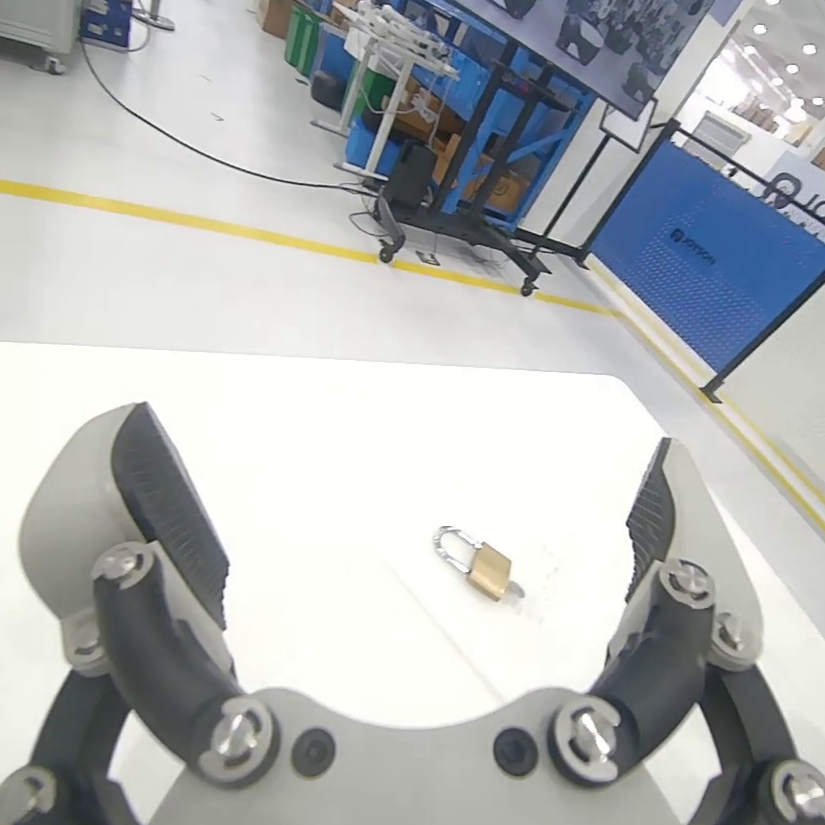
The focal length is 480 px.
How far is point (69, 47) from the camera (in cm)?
221.5
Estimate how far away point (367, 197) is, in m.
2.828
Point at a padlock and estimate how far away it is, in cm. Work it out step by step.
Position in the image: (487, 574)
Opposite edges: (436, 531), (522, 596)
Apparent size = sqrt((522 - 436)**2 + (596 - 531)**2) = 108 px
True size ~ 9.8 cm
Depth = focal length * true size / apparent size = 480 * 9.8 / 108 = 43.6 cm
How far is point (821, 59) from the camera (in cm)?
436.9
